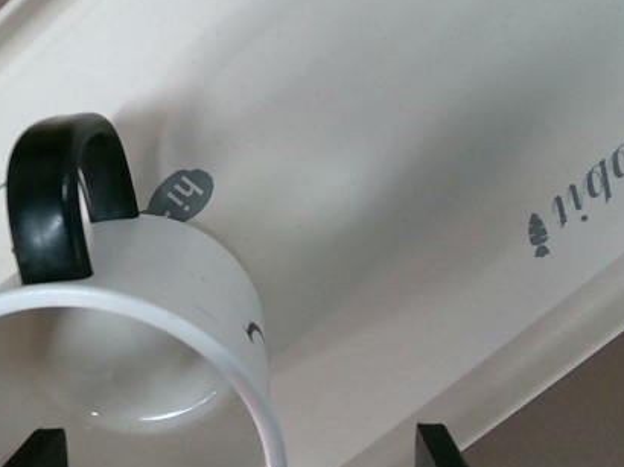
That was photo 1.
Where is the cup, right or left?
left
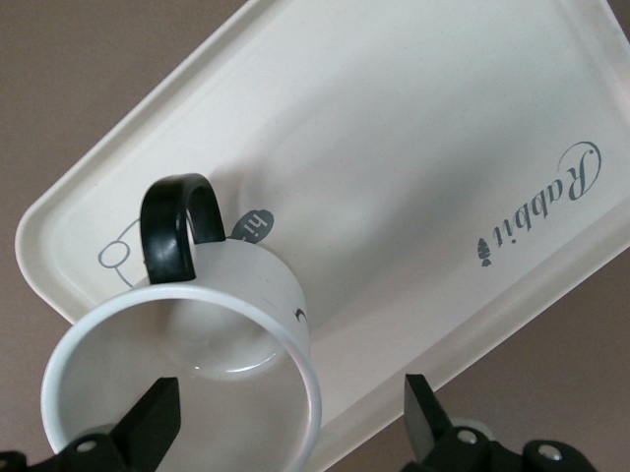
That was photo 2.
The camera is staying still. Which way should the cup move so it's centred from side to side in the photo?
right
